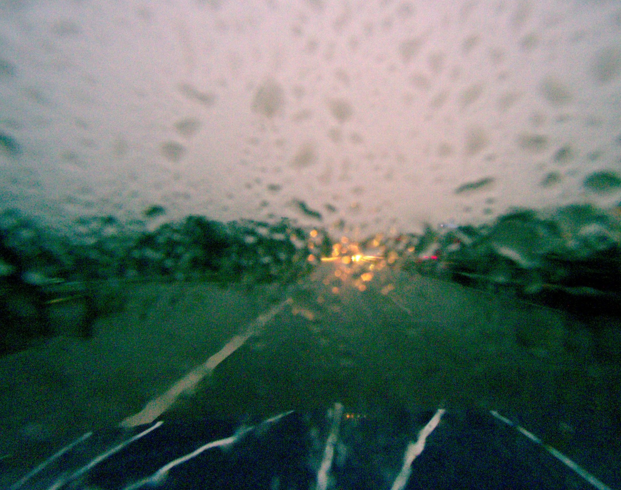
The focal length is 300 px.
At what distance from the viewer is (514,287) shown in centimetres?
1206

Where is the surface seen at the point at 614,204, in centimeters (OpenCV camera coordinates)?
(3985, -535, 3568)

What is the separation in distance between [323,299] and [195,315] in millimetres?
4439

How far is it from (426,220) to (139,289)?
25130 mm

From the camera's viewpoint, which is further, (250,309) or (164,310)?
(164,310)

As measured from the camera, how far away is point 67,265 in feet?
276

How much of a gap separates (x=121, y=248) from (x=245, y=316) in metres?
84.6

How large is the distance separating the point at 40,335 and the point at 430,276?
18.9 meters

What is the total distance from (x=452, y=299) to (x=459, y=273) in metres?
6.41

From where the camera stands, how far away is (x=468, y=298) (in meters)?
10.3

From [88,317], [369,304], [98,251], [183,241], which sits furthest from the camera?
[183,241]

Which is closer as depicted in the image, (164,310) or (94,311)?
(164,310)

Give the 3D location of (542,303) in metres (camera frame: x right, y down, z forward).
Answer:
(7.00, 1.77, 8.31)

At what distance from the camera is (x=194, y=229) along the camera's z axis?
83871mm

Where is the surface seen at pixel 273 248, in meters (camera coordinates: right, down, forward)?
(-8.84, 0.96, 78.31)

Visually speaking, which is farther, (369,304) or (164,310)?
(164,310)

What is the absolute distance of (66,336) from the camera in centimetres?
833

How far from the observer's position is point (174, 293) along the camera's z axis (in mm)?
18965

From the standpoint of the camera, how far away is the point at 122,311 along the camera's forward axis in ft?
42.1

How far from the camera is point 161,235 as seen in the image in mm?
78405

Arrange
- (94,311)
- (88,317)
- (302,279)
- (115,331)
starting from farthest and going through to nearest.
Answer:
1. (302,279)
2. (94,311)
3. (88,317)
4. (115,331)

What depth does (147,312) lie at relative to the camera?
1197cm

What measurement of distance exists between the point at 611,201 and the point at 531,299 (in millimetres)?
43317
